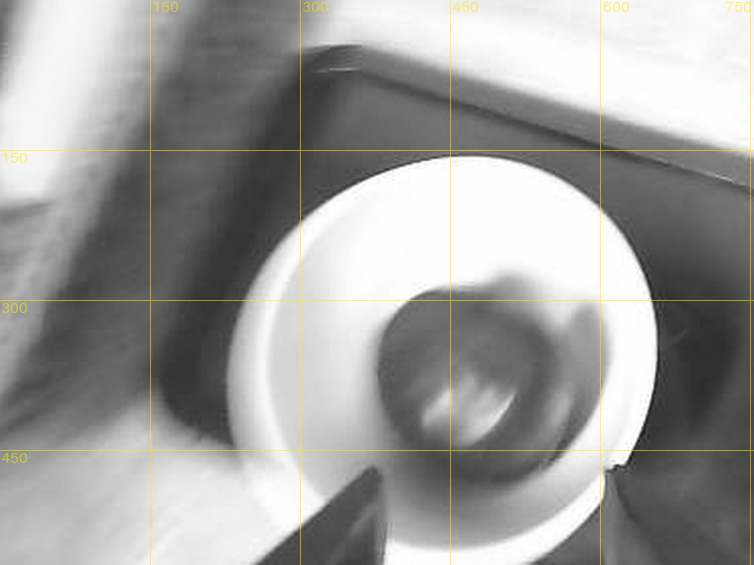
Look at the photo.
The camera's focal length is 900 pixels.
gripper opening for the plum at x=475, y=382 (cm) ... 6.0
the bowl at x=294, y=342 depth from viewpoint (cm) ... 28.3
